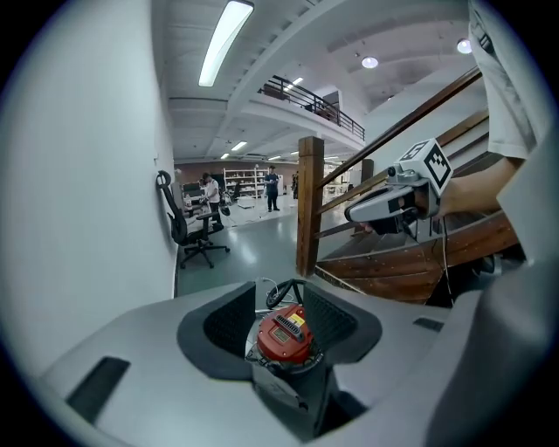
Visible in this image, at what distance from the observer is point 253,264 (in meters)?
1.546

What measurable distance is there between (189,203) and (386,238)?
2.360 meters

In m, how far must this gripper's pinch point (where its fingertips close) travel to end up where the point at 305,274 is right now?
1.270

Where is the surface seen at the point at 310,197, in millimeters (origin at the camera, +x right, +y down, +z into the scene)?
(243, -186, 1017)

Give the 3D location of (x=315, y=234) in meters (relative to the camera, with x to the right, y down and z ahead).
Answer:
(0.317, 0.118, 1.134)

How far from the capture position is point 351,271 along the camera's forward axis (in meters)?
0.987

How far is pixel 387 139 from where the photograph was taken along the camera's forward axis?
52.2 centimetres

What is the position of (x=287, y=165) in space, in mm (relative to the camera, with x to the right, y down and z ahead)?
(344, -2413, 5415)

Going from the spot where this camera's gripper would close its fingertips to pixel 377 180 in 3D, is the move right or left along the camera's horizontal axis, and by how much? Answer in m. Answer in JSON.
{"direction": "right", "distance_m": 0.550}

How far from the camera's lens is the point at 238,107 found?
77.51 inches

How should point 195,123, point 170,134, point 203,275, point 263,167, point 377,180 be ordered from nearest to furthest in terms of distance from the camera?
point 377,180 < point 203,275 < point 170,134 < point 195,123 < point 263,167

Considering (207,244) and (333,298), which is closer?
(333,298)

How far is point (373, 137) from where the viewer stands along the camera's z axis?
1590 millimetres

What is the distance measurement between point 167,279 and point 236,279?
66.4 cm

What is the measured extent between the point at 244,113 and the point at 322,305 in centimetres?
318.6

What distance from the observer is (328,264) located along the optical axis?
3.861ft

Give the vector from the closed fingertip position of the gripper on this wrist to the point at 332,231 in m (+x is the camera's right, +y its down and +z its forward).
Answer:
(0.403, 0.030, 0.877)

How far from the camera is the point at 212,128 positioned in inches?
124.43

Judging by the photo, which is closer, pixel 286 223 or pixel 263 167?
pixel 286 223

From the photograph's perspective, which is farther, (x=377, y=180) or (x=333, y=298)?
(x=377, y=180)

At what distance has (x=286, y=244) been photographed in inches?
80.93

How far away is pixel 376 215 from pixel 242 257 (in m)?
1.727

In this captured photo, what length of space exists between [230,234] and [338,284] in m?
2.036

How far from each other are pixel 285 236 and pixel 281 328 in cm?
196.9

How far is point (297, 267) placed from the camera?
132.1 cm

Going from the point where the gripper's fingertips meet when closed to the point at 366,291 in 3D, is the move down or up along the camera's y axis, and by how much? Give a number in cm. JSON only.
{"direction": "down", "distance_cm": 51.4}

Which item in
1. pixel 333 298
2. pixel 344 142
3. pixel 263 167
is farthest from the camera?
pixel 263 167
